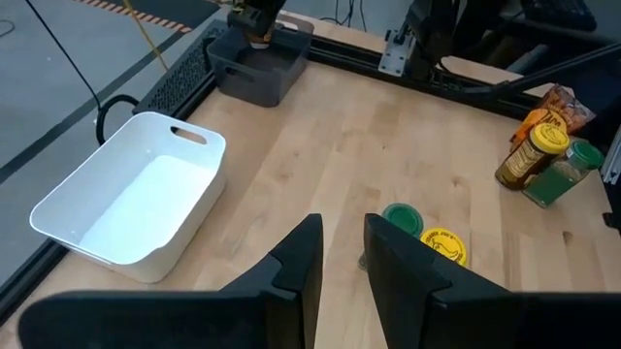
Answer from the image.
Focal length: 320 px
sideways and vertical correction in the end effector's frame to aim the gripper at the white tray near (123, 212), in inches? Left: 10.4 in, then down: 5.2 in
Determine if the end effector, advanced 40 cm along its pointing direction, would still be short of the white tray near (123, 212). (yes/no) No
